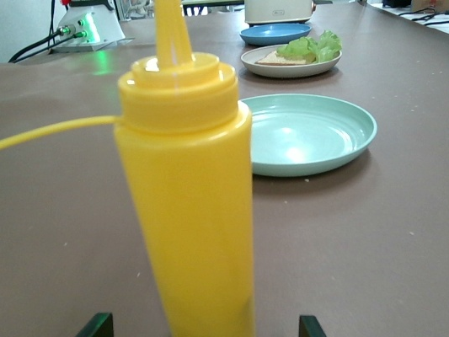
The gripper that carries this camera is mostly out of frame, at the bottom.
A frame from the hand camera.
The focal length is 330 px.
fingertips to the yellow bottle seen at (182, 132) = 4.1 in
fingertips to the green plate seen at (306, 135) = Right by 4.1 in, up by 4.5 in, forward by 9.4 in
